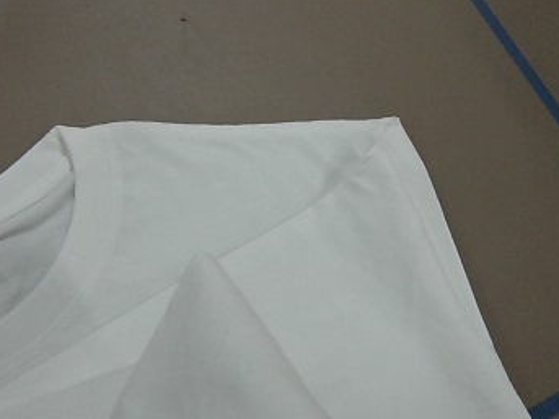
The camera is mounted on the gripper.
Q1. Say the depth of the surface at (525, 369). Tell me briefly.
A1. Roughly 42.8 centimetres.

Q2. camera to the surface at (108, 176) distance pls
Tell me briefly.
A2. Maybe 44.4 centimetres.

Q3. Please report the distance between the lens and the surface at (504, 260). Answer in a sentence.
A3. Its depth is about 45.7 centimetres.

